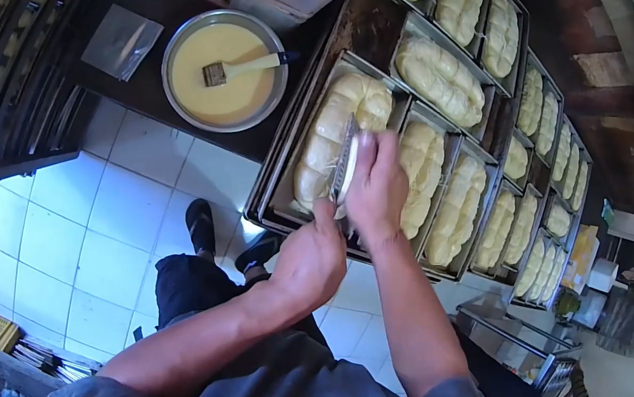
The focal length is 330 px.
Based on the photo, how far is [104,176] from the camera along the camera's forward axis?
44.85 inches

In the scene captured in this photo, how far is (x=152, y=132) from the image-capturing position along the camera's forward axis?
1172 mm

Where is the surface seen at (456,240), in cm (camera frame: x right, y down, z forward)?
(26.5, 8.2, 57.7)

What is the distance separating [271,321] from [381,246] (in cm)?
14.7

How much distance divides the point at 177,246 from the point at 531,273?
138.7 cm

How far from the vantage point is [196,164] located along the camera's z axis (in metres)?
1.264

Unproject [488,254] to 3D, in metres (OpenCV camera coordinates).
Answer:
(0.464, 0.157, 0.786)

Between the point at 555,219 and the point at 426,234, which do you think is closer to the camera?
the point at 426,234

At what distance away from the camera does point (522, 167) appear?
795 millimetres

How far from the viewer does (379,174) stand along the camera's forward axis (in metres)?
0.351

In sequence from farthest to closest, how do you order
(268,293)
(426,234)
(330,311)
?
(330,311), (426,234), (268,293)

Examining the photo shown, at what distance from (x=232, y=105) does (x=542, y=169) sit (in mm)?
958

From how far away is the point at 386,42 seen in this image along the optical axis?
0.482m

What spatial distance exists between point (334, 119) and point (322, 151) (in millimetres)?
46

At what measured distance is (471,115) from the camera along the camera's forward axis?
54.3 centimetres

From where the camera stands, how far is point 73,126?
0.918 metres

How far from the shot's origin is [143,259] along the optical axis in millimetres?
1263

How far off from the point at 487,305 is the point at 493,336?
16.94 inches

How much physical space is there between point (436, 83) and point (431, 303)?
342 millimetres

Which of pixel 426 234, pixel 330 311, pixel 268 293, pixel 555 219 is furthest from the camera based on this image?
pixel 330 311

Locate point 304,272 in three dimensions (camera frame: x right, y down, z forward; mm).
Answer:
(-13, 78, 337)

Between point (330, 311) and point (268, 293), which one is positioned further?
point (330, 311)
